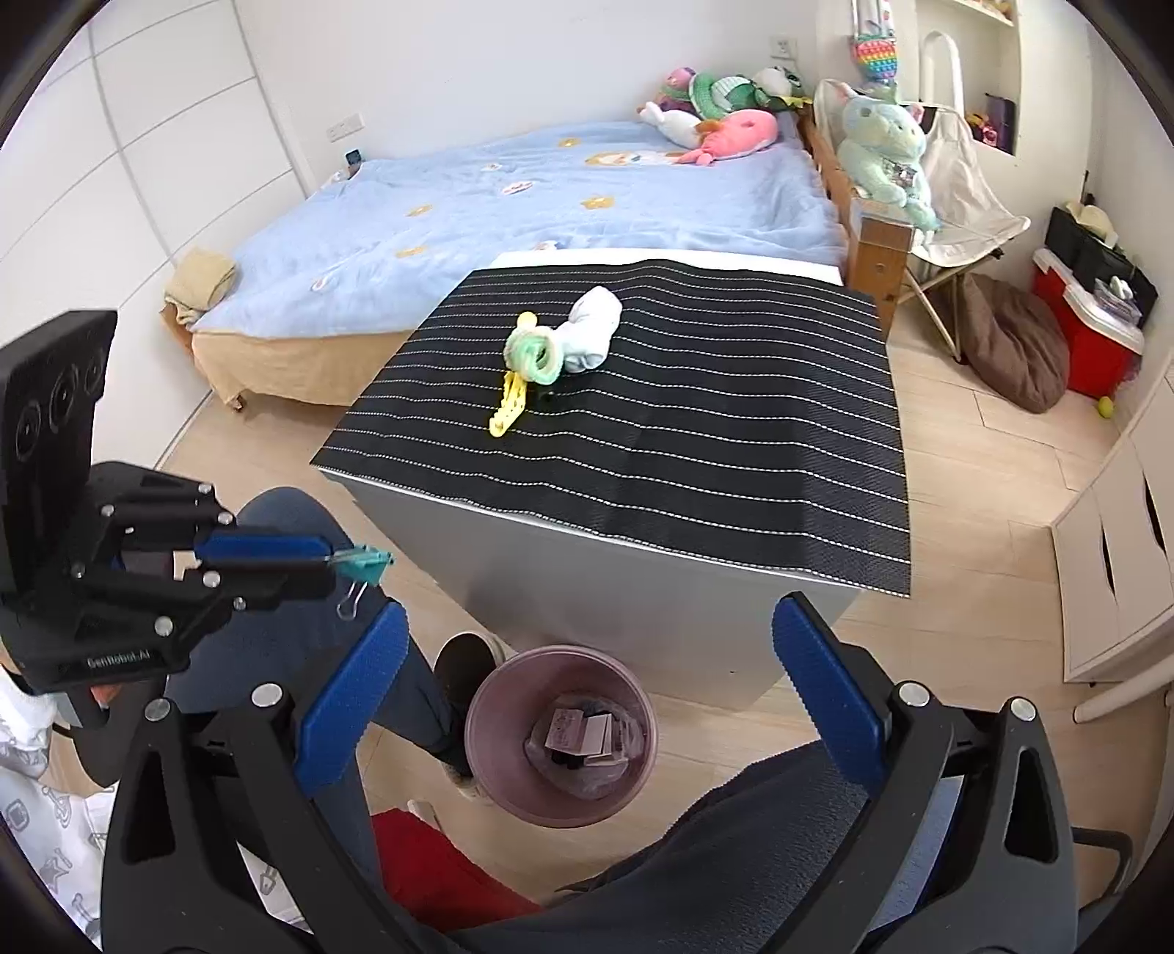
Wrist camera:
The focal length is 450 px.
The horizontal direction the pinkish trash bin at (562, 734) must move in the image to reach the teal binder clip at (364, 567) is left.
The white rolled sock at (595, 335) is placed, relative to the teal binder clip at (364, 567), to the right in this shot.
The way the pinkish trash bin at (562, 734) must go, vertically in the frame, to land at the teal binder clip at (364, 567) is up.
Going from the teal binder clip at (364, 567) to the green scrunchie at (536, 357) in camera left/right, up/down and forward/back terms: 5.7 centimeters right, 11.5 centimeters up and 12.6 centimeters forward.
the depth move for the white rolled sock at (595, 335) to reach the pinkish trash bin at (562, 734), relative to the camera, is farther
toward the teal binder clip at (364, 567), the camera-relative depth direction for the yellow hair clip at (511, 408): closer
